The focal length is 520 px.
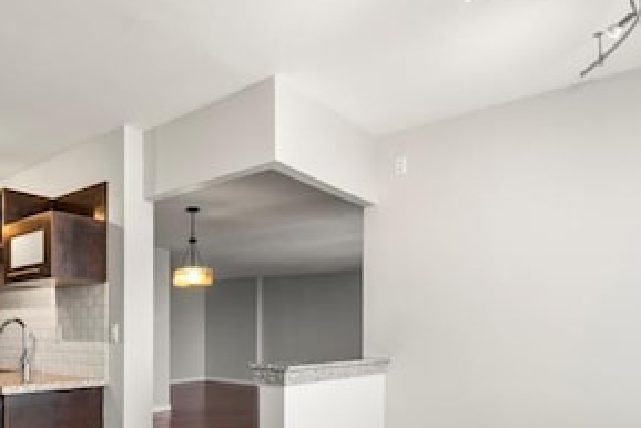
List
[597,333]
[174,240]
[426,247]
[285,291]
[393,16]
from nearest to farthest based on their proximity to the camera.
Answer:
[393,16] → [597,333] → [426,247] → [174,240] → [285,291]

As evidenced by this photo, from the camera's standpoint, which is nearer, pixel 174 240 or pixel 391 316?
pixel 391 316

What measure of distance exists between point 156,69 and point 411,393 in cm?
245

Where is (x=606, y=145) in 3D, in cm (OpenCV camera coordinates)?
(143, -30, 316)

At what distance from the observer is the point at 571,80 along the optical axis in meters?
3.23

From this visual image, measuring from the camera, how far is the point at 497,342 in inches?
126

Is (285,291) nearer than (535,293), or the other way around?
(535,293)

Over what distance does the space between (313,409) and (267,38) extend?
1.84 meters

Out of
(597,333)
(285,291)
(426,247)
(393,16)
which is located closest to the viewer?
(393,16)

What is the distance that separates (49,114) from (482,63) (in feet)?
8.01

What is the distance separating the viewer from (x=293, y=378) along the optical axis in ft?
8.41

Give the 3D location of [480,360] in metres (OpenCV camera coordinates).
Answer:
(0.92, 0.90, 3.22)

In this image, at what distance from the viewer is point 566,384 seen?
2984mm

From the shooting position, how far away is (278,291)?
11654 mm

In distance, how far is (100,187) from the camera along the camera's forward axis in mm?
3411

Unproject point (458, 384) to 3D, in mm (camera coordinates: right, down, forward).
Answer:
(812, 1072, 3247)

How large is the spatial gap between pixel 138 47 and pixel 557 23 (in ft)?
6.10

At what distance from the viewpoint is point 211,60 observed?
8.92 feet

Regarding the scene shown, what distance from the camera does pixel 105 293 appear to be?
321 centimetres

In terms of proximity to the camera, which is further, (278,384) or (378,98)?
(378,98)

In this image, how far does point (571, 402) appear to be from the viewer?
2.95 meters

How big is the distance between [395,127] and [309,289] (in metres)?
8.03

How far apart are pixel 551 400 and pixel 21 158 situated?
3954mm
